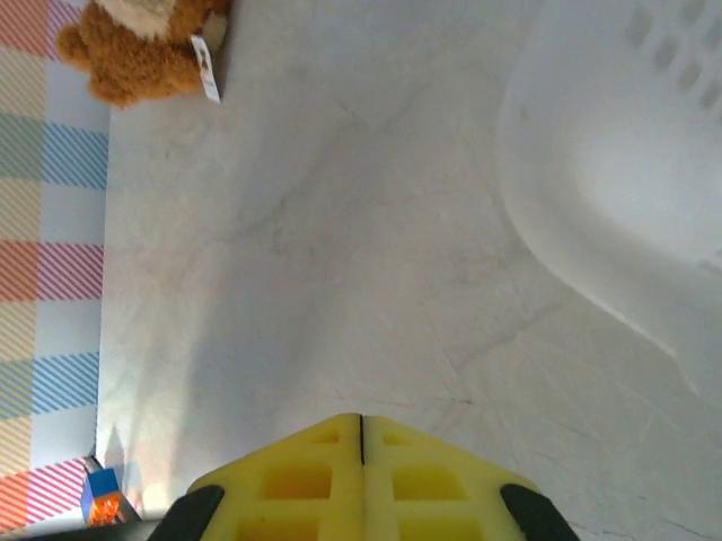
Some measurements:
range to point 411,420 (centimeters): 25.2
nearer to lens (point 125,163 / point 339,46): point 339,46
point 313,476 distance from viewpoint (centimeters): 7.2
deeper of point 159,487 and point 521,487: point 159,487
